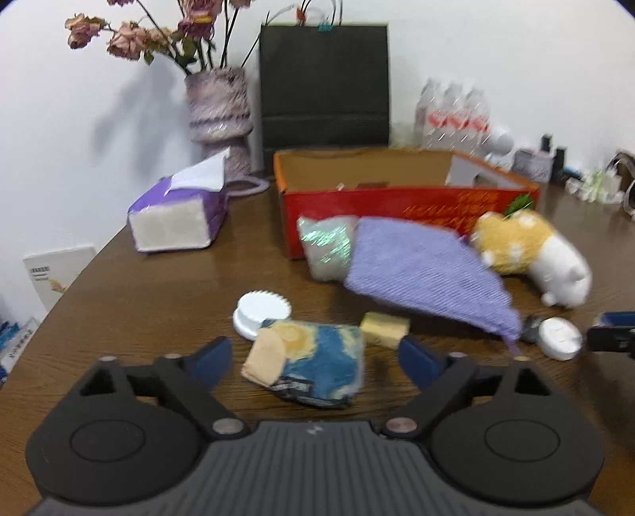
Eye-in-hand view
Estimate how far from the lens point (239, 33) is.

roughly 490 millimetres

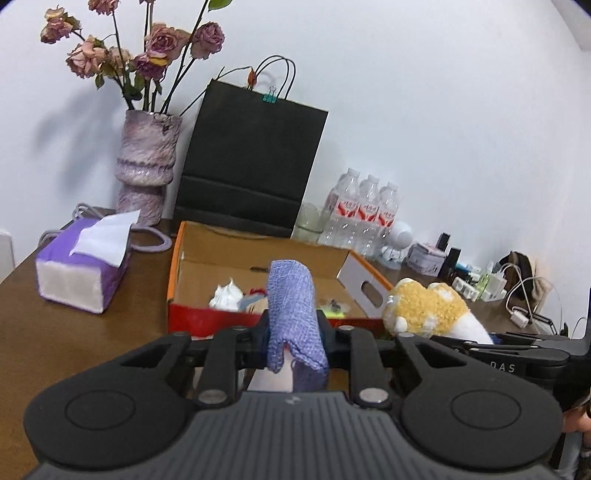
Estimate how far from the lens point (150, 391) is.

roughly 55 millimetres

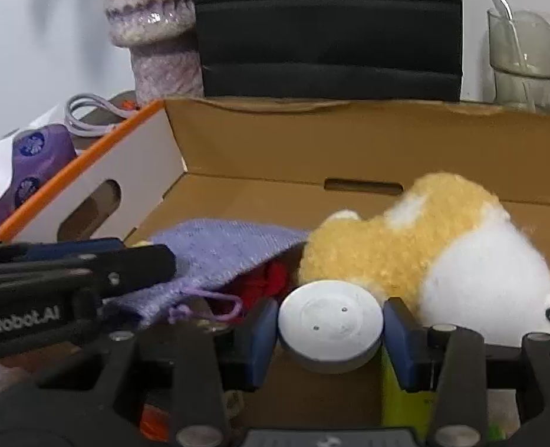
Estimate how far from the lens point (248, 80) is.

roughly 413 millimetres

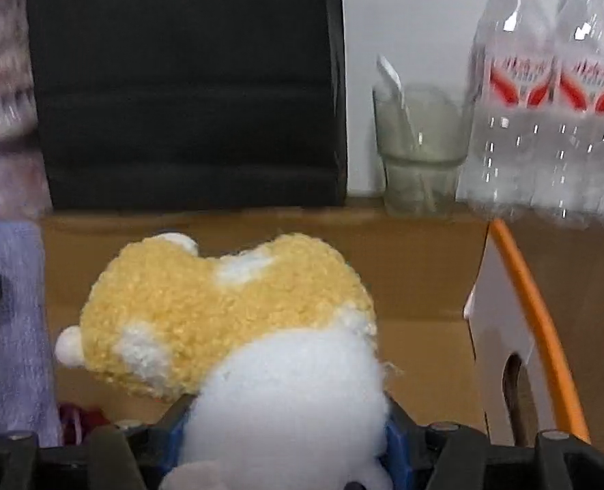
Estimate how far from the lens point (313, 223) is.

roughly 279 millimetres

